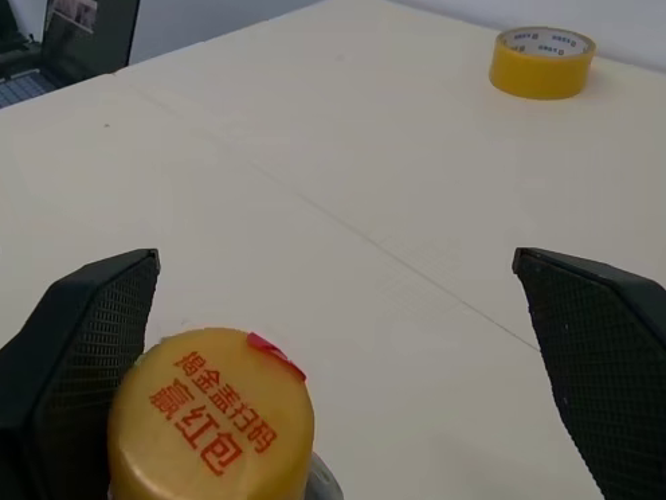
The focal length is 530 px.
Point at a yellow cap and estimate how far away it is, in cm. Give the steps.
Pixel: (210, 422)
Endpoints: (108, 432), (313, 432)
Apparent size = 313 − 108 = 205 px
Real size ≈ 2.8 cm
Distance from the camera = focal length × real size ÷ apparent size = 530 × 2.8 ÷ 205 = 7.2 cm
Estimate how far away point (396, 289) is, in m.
0.308
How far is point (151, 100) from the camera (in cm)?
53.6
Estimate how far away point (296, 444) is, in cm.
7.1
